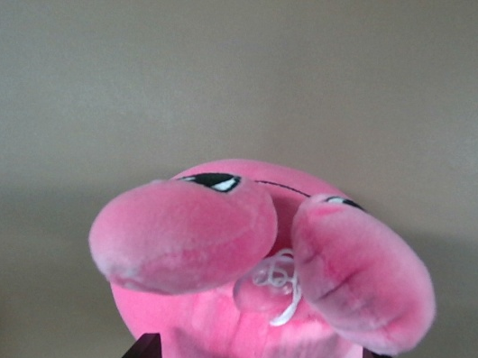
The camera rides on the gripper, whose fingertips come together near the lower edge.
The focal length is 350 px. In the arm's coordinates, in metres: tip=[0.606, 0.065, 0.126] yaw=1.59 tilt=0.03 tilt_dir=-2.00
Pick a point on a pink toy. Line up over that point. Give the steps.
Pink toy: at (265, 279)
Where the gripper would land: (266, 344)
Offset right in the picture ≈ 0.004 m
Offset up in the picture ≈ 0.042 m
Picture right, in the arm's axes = (cos(yaw), sin(yaw)) = (cos(1.59), sin(1.59)) = (-0.019, 1.000)
Picture up, in the arm's axes = (-sin(yaw), cos(yaw)) = (-1.000, -0.019)
Move = offset right × picture right + offset up × picture up = 0.004 × (-0.019, 1.000) + 0.042 × (-1.000, -0.019) = (-0.042, 0.003) m
New position = tip + move = (0.606, 0.065) + (-0.042, 0.003) = (0.564, 0.068) m
Length of the move = √((-0.042)² + 0.003²) = 0.042 m
Lined up before moving (within 0.02 m)? 0.042 ≥ 0.02, so no
